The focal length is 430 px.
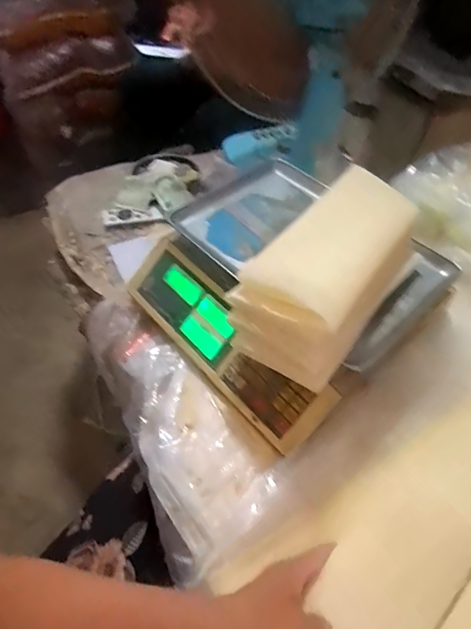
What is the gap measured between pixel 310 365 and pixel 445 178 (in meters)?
0.47

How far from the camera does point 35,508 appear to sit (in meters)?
0.90

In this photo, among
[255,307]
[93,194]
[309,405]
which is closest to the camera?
[255,307]

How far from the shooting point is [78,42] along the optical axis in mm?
1416

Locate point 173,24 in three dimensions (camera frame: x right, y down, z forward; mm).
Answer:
(-161, -758, 1122)

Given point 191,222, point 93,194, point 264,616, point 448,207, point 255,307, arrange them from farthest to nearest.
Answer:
point 93,194, point 448,207, point 191,222, point 255,307, point 264,616

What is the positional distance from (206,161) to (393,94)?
39.3 centimetres

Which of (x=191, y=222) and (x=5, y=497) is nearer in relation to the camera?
(x=191, y=222)

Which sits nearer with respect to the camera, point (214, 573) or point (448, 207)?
point (214, 573)

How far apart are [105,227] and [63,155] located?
3.123ft

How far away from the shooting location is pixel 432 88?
81.6cm

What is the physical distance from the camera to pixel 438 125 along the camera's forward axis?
0.85 m

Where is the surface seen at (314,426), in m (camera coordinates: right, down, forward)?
(0.089, 0.125, 0.481)

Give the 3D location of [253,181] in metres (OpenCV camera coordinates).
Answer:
(0.027, -0.199, 0.643)

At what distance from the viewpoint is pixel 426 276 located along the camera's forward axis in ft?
1.79

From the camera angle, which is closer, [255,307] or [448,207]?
[255,307]

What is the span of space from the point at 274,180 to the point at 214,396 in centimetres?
33.4

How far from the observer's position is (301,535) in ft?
1.47

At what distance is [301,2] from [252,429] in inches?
23.23

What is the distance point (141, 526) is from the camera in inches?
19.96

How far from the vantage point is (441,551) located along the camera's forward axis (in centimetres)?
43.5

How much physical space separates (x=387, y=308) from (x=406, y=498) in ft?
0.70

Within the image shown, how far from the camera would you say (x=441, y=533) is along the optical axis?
0.45m
